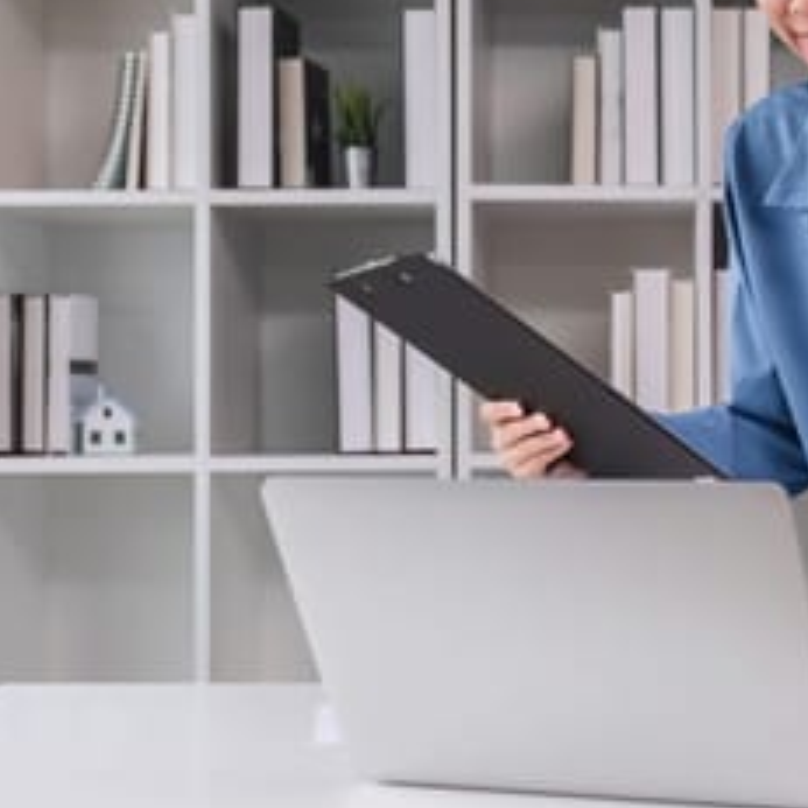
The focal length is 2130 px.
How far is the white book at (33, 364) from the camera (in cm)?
303.9
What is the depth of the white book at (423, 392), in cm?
302.5
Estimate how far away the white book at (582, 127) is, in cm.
305.2
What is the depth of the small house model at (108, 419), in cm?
305.3
